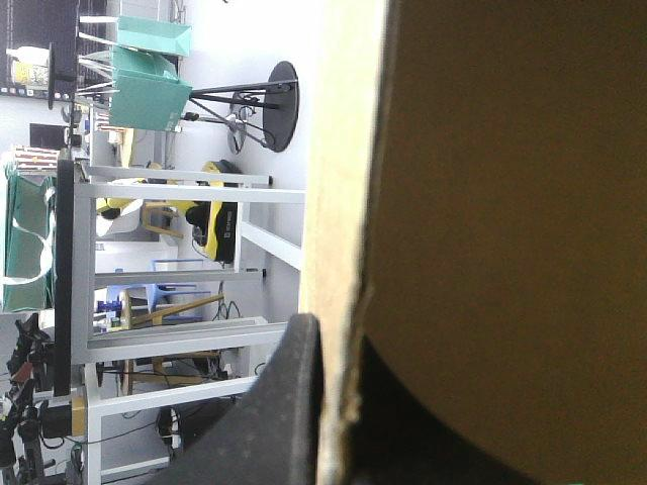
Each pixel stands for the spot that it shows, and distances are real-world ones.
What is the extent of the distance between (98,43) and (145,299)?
71.53 inches

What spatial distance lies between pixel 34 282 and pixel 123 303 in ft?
5.368

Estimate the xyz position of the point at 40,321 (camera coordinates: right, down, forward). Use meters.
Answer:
(-1.151, 0.432, 2.088)

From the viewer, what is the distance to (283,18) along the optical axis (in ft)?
8.638

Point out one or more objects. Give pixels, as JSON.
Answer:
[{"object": "board", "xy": [505, 202]}]

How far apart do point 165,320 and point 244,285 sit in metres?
0.788

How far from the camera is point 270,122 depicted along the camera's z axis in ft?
9.006

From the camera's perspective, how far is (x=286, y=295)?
250.4 cm

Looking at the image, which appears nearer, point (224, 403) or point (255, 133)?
point (224, 403)

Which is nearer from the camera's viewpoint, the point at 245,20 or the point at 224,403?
the point at 224,403

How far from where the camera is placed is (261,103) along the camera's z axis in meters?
2.684

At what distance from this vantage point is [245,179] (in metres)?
2.783

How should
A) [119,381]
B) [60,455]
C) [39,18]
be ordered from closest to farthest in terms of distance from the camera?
[60,455], [119,381], [39,18]

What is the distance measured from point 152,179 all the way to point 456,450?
274.9 cm

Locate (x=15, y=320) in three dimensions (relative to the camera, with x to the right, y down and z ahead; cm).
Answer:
(-125.5, 42.7, 208.8)

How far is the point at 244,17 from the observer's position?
3139mm

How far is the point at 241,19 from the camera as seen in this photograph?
3.191 m

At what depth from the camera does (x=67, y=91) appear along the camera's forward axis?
2.267 metres
